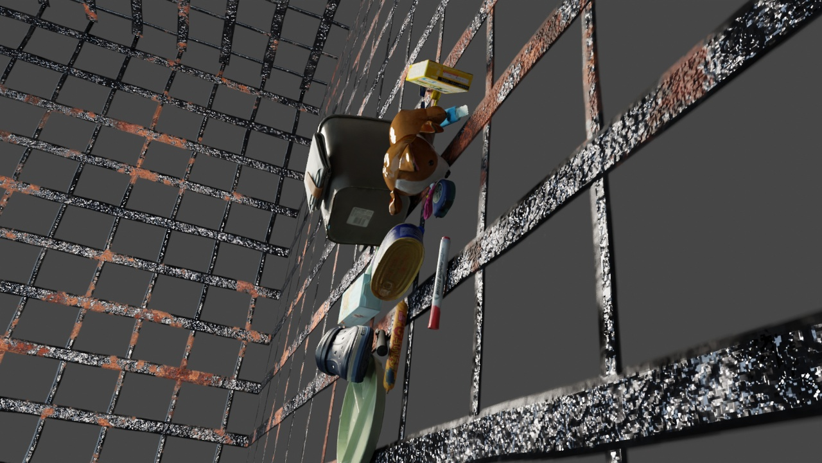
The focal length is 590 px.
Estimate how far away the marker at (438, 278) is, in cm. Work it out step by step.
Edges: (446, 236), (433, 329)
True span parallel to the image plane ≈ 14.4 cm
Apparent span = √((446 - 433)² + (329 - 236)²) = 94 px
Depth = focal length · true span / apparent span = 590 · 14.4 / 94 = 90.4 cm
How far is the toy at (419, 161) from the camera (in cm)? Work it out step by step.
Edges: (396, 114), (402, 209)
True span parallel to the image plane ≈ 16.5 cm
Apparent span = √((402 - 396)² + (209 - 114)²) = 95 px
Depth = focal length · true span / apparent span = 590 · 16.5 / 95 = 102.5 cm
